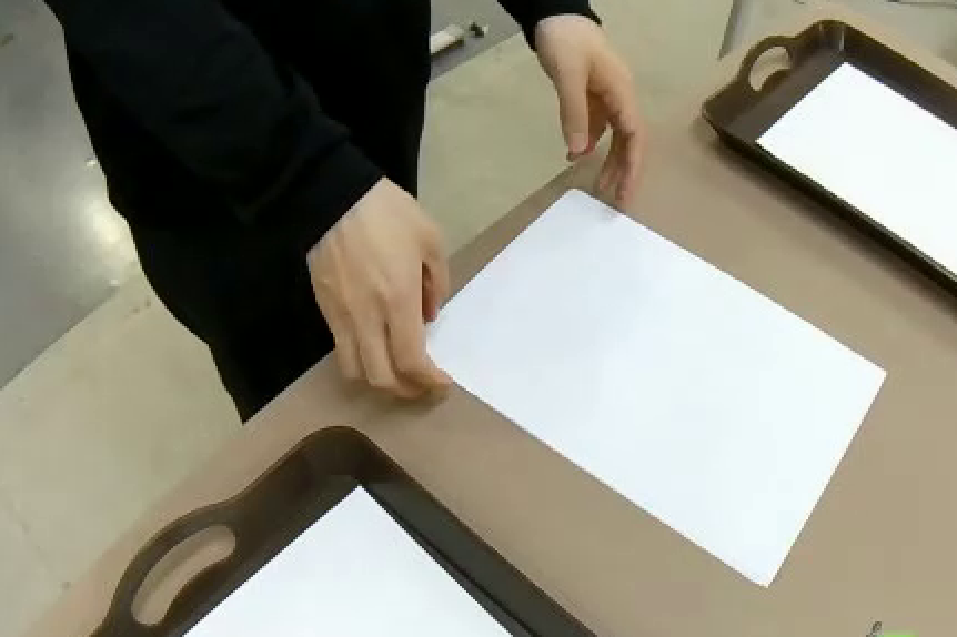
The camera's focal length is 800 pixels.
[INFO] the paper located at (711, 405) span: 30.0 cm
[INFO] the paper located at (711, 405) depth estimate: 56.7 cm
[INFO] the paper located at (711, 405) distance from the brown tray located at (744, 109): 33.4 cm
[INFO] depth reading for the brown tray located at (744, 109): 72.8 cm
